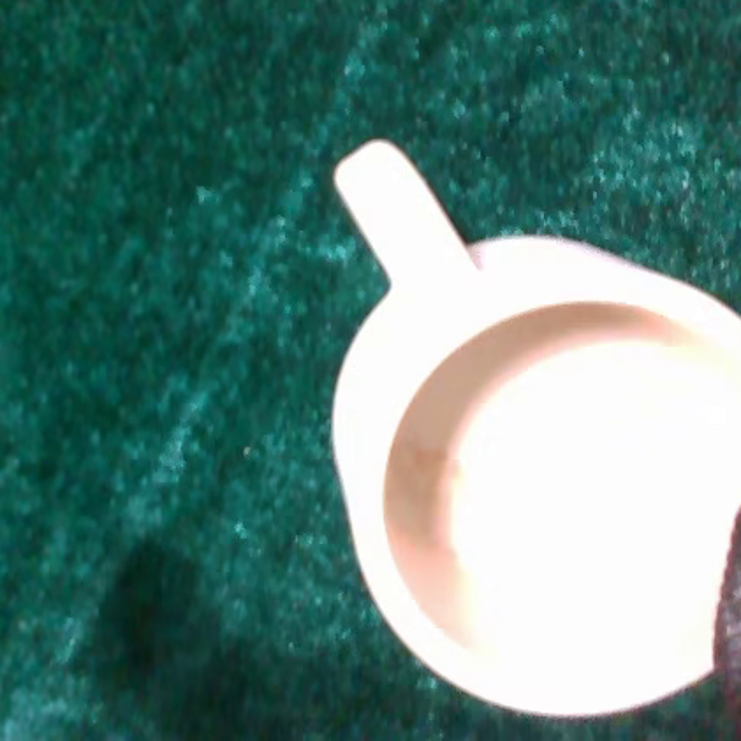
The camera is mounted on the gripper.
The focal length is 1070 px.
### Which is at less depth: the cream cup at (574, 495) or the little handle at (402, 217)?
The little handle.

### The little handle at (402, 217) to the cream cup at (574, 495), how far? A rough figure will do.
2 in.

